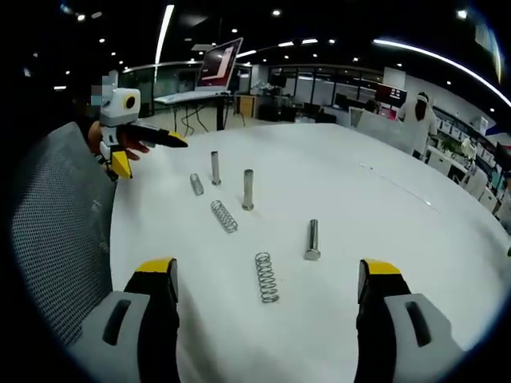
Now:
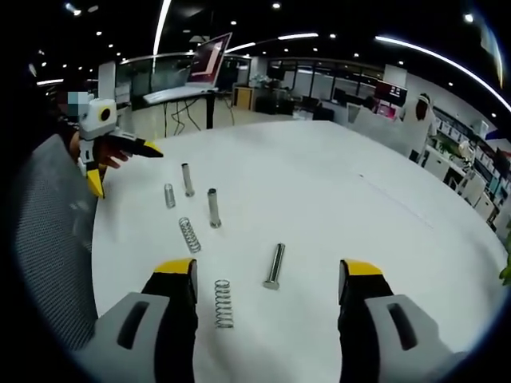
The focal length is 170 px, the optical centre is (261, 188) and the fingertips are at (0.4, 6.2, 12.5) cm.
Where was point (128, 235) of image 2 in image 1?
[153, 222]
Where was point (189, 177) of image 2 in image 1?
[218, 165]
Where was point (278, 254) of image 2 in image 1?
[313, 228]
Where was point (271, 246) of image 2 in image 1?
[305, 223]
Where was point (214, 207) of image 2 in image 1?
[248, 189]
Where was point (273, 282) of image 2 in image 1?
[315, 251]
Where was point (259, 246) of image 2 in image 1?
[294, 224]
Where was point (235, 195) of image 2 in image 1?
[261, 183]
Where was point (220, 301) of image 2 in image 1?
[263, 274]
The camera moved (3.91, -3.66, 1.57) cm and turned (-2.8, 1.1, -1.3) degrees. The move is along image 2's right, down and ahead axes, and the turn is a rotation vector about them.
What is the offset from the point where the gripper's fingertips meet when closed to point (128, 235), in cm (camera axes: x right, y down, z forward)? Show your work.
Same point in image 1: (153, 222)
Lens distortion: too large to triangulate
Estimated depth ≈ 18.3 cm
Right of the camera ≈ -19.4 cm
Down from the camera ≈ 6.9 cm
Offset = (right, down, depth) − fingertips = (-19.4, 6.9, 18.3) − (0.4, 6.2, 12.5) = (-19.8, 0.7, 5.8) cm
If I closed now, would that point be between the fingertips? no
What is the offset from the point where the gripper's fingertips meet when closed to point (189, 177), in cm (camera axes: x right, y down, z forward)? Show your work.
Same point in image 1: (218, 165)
Lens distortion: too large to triangulate
Estimated depth ≈ 25.6 cm
Right of the camera ≈ -11.6 cm
Down from the camera ≈ -1.8 cm
Offset = (right, down, depth) − fingertips = (-11.6, -1.8, 25.6) − (0.4, 6.2, 12.5) = (-12.0, -8.0, 13.1) cm
If I closed now, would that point be between the fingertips? no
